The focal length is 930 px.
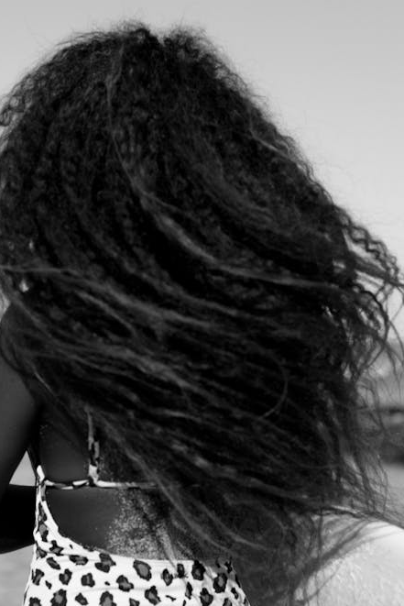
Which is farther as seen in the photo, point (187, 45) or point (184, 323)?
point (187, 45)

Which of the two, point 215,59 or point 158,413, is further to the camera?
point 215,59

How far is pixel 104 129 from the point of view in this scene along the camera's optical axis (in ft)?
4.13

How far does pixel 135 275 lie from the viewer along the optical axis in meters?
1.18

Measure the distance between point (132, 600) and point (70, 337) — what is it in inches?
14.0

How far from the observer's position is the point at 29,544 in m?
1.46

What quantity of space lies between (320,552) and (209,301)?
2.34 ft

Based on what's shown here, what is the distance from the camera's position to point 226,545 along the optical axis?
1253 millimetres

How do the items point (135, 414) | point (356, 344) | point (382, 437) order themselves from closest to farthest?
point (135, 414) < point (356, 344) < point (382, 437)

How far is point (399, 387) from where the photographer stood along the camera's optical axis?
1.78 m

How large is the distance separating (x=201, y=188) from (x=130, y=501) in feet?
1.40

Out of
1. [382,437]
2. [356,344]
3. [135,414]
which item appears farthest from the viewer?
[382,437]

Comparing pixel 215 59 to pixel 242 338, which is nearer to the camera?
pixel 242 338

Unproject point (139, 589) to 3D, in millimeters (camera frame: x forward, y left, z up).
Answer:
(1206, 82, -378)

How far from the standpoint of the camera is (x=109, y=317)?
1.17m

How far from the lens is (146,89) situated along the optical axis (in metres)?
1.30

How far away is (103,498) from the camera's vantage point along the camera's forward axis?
3.97ft

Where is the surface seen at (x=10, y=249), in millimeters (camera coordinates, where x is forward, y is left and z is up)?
(1236, 256, 71)

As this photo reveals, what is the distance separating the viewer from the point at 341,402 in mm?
1364

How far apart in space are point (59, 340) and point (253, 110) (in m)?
0.48

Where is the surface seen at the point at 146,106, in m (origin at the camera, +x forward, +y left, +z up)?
(1.28, 0.08, 0.27)

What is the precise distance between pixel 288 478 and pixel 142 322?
12.4 inches

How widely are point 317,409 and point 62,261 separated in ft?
1.39
